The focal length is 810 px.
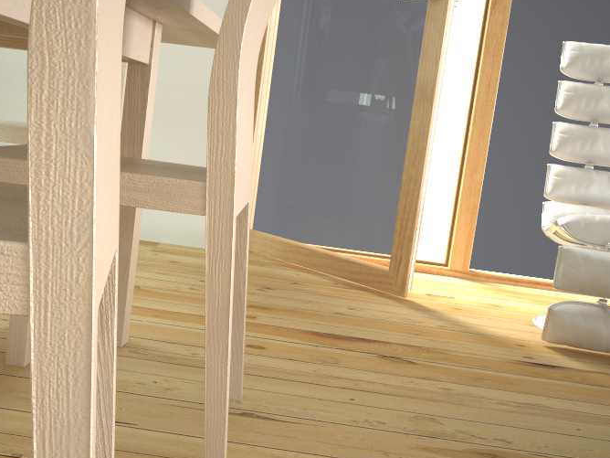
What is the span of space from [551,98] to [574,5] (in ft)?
1.22

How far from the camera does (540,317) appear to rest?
2.72 m

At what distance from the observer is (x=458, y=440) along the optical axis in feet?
5.02

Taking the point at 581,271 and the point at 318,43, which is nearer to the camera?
the point at 581,271

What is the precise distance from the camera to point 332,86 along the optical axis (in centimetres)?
300

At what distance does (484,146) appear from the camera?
11.0ft

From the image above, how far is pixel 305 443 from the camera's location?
4.60 feet

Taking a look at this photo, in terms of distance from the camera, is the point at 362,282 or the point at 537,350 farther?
the point at 362,282

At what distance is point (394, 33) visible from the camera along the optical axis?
280cm

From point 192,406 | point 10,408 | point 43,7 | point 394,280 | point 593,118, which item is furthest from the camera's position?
point 593,118

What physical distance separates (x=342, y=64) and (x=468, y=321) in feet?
3.40

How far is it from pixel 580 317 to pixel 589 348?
0.10m

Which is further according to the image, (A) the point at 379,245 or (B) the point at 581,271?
(A) the point at 379,245

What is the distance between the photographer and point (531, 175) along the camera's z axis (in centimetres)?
338

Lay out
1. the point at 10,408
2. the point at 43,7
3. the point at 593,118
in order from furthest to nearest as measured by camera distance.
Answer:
1. the point at 593,118
2. the point at 10,408
3. the point at 43,7

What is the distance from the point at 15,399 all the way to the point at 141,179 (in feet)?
1.67

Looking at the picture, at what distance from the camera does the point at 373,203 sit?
2857 mm

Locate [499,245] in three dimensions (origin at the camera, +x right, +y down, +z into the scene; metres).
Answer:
(0.81, 0.07, 3.42)

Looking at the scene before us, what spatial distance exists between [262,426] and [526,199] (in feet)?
7.32

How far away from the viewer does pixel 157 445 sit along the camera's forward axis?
1.30 metres

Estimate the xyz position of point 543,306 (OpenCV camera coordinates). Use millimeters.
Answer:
(871, 284, 3022)

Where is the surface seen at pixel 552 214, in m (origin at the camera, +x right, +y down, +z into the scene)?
(0.84, -0.05, 2.81)

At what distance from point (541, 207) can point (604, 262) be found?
116 centimetres
